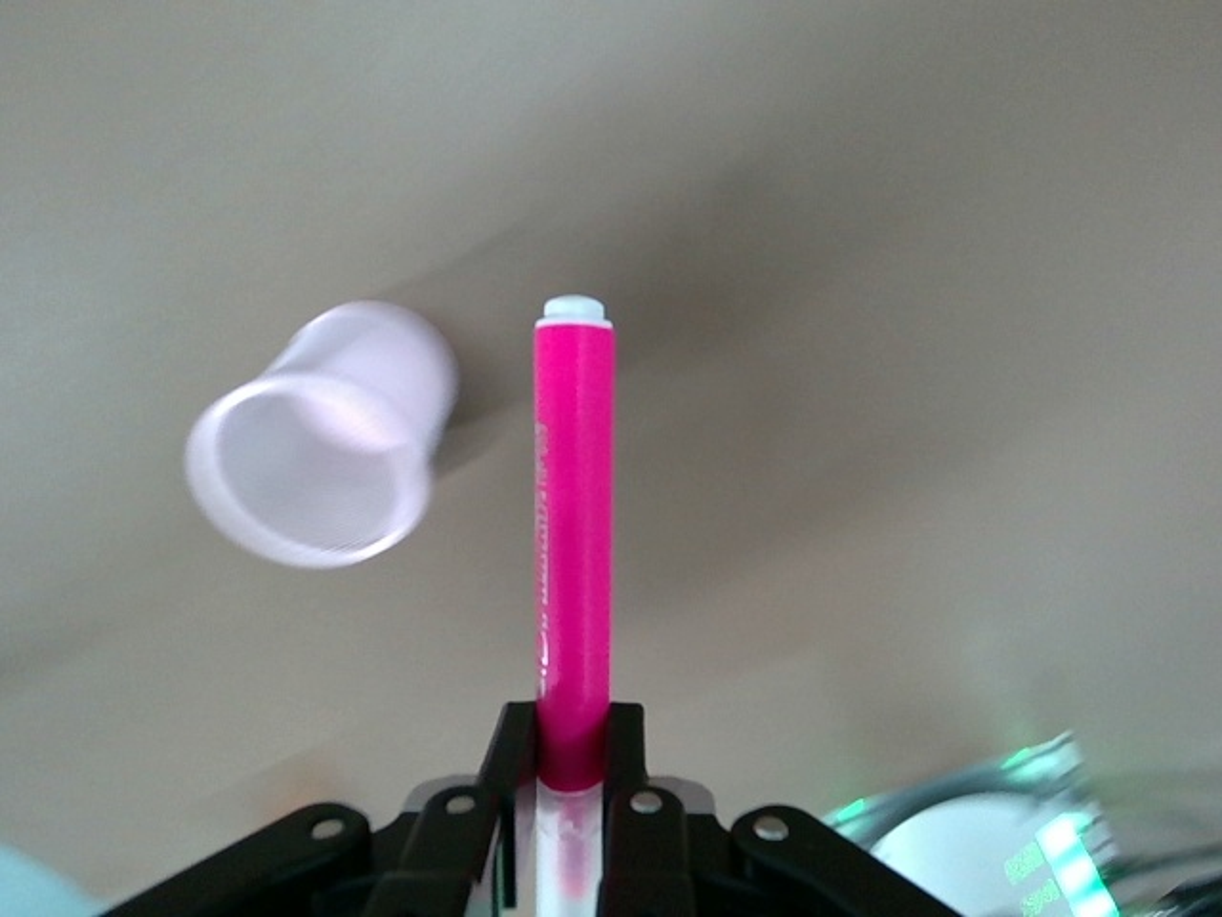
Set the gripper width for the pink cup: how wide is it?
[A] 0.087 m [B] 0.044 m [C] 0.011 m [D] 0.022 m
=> A
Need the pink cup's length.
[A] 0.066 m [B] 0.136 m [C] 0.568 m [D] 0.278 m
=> B
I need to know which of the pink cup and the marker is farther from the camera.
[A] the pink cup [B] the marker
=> A
